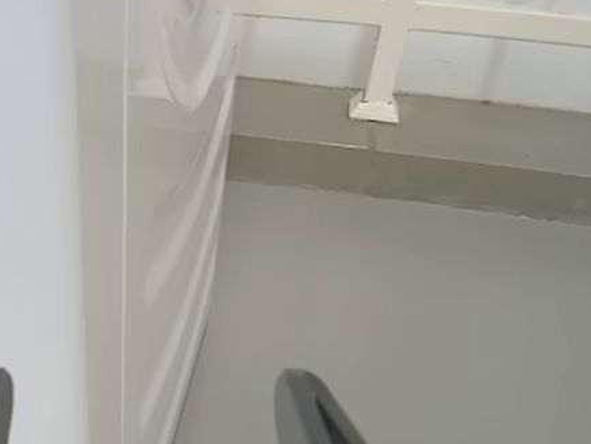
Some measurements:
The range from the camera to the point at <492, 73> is one hundred twenty-four centimetres.
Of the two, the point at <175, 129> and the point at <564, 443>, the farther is the point at <564, 443>.
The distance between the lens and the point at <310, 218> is ninety-eight centimetres.
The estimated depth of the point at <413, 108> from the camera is one hundred nineteen centimetres.
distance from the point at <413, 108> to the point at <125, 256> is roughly ninety-eight centimetres
